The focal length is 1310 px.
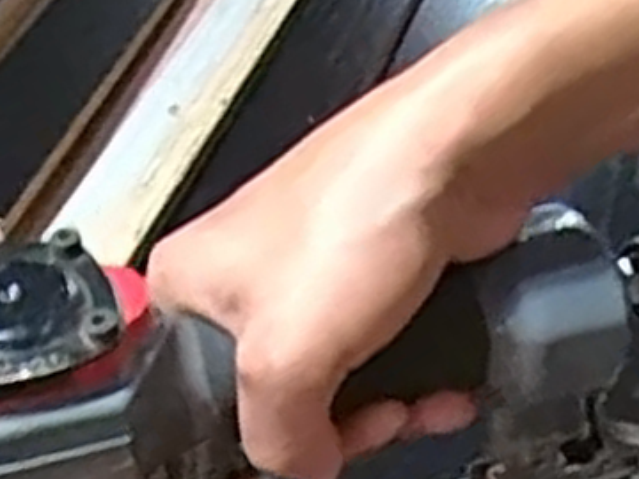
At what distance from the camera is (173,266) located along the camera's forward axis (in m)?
0.351

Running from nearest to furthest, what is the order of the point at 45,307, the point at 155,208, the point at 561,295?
the point at 45,307 → the point at 561,295 → the point at 155,208

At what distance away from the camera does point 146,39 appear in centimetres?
71.6

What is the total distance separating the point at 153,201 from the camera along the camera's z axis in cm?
58.7

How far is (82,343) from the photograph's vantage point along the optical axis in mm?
305

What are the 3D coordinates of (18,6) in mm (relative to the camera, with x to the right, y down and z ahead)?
(-163, -126, 698)

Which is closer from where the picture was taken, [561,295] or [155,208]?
[561,295]

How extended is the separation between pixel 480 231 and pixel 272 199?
55 millimetres

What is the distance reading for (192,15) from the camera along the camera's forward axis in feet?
2.411

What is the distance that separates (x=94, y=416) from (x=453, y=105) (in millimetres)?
115

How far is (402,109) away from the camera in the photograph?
0.329m

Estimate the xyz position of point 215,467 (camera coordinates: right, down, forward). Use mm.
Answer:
(-29, 64, 366)

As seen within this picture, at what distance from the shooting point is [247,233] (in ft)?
1.112

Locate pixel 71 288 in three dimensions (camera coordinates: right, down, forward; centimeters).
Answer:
(-6.2, 1.2, 32.3)

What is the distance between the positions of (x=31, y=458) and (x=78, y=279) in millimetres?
47

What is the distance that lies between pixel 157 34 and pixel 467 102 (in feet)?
1.404

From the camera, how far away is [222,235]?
346 millimetres

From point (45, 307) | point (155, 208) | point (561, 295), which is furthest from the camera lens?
point (155, 208)

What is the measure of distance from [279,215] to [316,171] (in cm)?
1.5

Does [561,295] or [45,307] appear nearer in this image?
[45,307]

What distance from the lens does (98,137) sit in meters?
0.652

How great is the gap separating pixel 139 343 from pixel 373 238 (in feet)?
0.205
